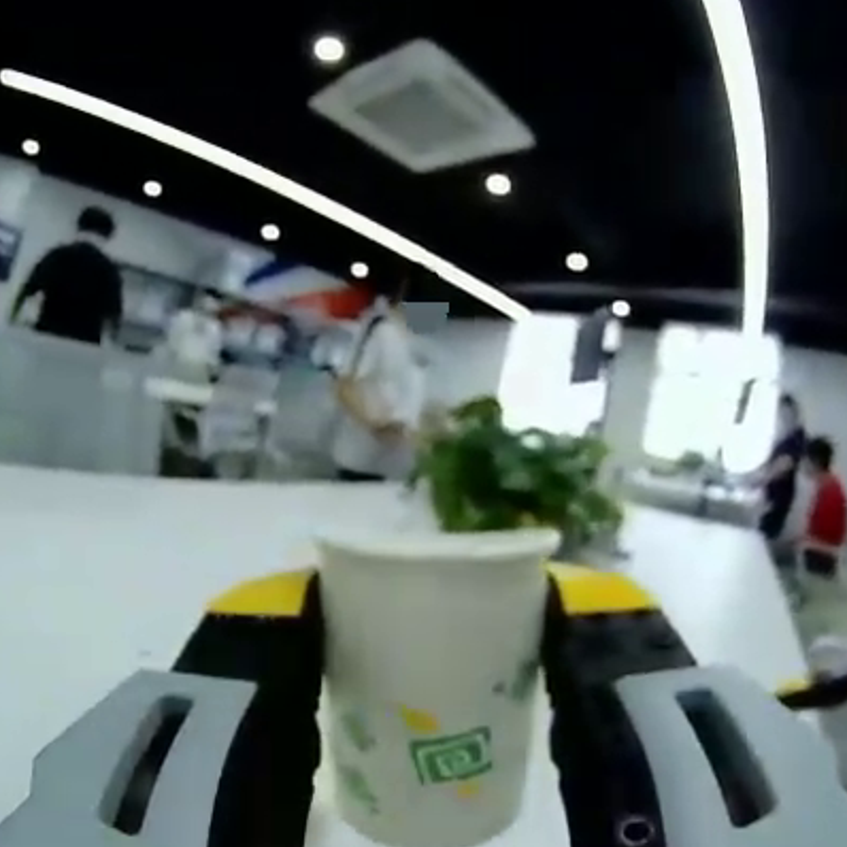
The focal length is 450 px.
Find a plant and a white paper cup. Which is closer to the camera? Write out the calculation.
Plant: at (509, 473), depth ≈ 65.6 cm
White paper cup: at (428, 686), depth ≈ 7.9 cm
Comparison: 7.9 < 65.6
Answer: white paper cup
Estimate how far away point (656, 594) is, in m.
0.726
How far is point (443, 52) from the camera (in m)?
1.622
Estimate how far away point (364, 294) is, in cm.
624.9
